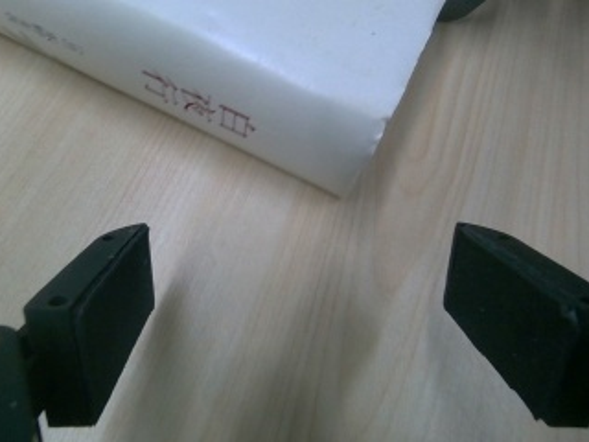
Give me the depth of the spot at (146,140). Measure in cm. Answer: 13.5 cm.
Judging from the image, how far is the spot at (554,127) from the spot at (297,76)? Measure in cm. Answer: 12.7 cm.
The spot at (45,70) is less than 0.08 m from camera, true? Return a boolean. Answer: False
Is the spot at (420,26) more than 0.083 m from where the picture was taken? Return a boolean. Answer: True
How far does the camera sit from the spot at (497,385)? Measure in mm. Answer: 123 mm.
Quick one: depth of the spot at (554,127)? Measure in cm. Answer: 16.9 cm.
